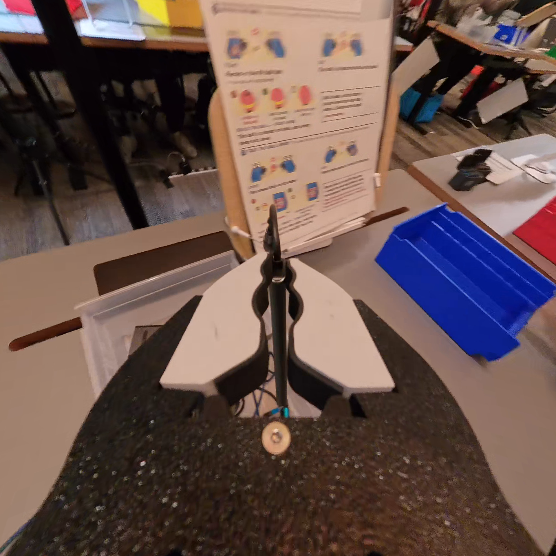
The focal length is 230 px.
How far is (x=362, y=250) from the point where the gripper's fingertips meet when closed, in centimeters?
47.9

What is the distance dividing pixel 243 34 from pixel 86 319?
374 millimetres

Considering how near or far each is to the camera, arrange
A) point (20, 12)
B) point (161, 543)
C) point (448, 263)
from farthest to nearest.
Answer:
point (20, 12)
point (448, 263)
point (161, 543)

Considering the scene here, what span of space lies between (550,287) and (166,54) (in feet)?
5.581

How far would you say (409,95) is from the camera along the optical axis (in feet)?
9.552

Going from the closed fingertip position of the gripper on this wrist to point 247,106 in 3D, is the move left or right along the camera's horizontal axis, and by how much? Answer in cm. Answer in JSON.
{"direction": "left", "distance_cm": 3.5}

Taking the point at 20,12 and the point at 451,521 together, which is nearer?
the point at 451,521

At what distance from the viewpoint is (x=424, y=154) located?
8.264 ft

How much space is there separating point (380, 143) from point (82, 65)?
1.814 ft

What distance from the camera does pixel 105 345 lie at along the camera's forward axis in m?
0.306

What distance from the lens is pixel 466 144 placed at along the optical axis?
2862mm

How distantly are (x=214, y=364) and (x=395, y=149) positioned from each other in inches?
119.87

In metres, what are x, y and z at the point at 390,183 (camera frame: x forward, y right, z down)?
(0.758, 0.367, -0.307)

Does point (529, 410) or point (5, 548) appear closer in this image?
point (5, 548)

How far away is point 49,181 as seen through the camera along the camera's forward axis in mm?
1417

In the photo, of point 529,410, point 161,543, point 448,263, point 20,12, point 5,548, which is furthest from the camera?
point 20,12

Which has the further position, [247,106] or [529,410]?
[529,410]

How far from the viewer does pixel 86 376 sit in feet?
1.090

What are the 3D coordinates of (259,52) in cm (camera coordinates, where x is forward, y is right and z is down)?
(26.3, -2.1, -25.4)

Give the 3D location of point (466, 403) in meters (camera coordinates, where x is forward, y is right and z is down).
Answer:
(0.406, 0.328, 0.219)

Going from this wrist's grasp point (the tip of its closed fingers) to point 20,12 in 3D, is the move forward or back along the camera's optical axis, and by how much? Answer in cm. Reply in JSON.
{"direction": "forward", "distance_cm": 77.9}

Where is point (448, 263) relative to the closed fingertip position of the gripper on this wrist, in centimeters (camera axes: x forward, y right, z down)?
(45.1, 43.5, -2.7)

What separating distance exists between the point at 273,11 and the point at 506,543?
1.324ft

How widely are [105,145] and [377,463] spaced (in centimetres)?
70.6

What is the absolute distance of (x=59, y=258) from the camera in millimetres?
421

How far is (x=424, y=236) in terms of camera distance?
0.621 m

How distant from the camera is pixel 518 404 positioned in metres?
0.422
